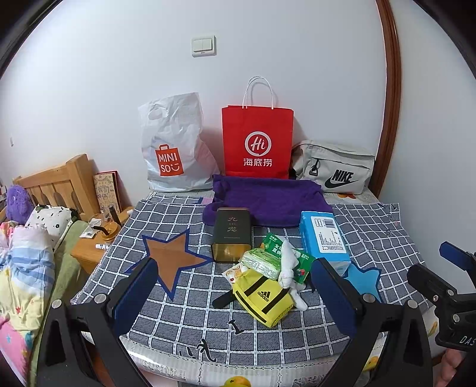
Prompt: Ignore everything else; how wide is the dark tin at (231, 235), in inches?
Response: Approximately 3.1 inches.

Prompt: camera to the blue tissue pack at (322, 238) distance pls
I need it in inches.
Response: Approximately 14.0 inches.

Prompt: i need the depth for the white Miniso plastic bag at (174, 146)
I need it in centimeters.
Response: Approximately 49.0 centimeters.

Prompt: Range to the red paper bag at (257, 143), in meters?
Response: Approximately 0.563 meters.

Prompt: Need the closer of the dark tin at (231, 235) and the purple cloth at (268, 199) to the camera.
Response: The dark tin.

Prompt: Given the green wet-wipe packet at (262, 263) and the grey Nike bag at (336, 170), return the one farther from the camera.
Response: The grey Nike bag.

